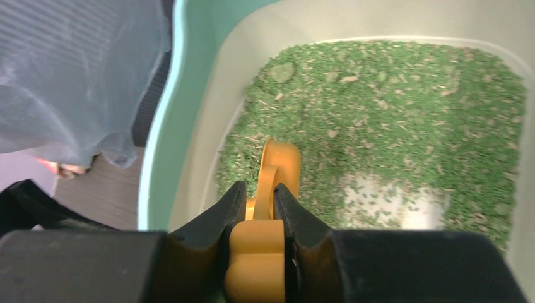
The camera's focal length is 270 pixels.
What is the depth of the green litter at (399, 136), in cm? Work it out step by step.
Physical size ~ 28.1 cm
Opposite edges: (241, 115), (517, 153)
Apparent size = sqrt((517 - 241)**2 + (153 - 115)**2) = 279 px
Depth = focal length * physical size / apparent size = 270 * 28.1 / 279 = 27.2 cm
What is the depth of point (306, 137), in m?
0.32
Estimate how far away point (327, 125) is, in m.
0.31
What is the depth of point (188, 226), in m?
0.09
